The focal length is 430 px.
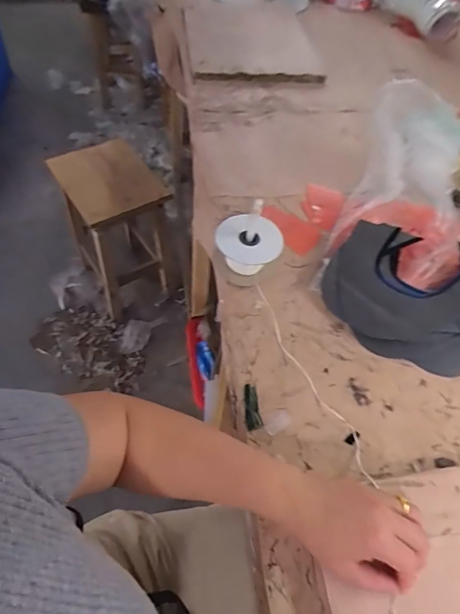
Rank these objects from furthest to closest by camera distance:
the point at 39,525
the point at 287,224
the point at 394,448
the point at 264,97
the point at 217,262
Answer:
the point at 264,97, the point at 287,224, the point at 217,262, the point at 394,448, the point at 39,525

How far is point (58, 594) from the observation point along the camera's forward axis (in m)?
0.244

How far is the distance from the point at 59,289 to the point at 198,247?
0.676 meters

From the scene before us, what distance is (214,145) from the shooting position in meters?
0.788

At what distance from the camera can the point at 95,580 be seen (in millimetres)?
268

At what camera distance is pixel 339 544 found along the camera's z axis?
1.216ft

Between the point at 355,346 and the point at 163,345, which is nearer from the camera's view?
the point at 355,346

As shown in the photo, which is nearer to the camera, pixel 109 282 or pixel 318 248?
pixel 318 248

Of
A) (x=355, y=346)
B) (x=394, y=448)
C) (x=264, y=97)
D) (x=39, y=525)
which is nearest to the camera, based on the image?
(x=39, y=525)

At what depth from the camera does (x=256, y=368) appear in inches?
20.85

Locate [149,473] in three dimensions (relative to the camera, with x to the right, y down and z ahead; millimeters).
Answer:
(-75, 157, 406)

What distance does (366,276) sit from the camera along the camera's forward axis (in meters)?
0.571

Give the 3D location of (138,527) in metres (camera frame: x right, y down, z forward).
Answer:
(-0.123, 0.295, 0.577)

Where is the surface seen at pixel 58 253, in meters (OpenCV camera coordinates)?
(-0.646, -0.200, 1.622)

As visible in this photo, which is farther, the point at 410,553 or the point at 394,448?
the point at 394,448

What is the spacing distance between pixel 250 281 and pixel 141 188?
75.8 centimetres

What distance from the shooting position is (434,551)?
15.87 inches

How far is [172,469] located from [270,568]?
132mm

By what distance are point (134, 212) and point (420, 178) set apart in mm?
727

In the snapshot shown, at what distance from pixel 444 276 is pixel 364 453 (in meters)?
0.285

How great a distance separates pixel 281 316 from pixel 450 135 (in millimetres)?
401

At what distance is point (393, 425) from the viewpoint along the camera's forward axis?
0.498 metres

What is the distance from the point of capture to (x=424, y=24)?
43.07 inches
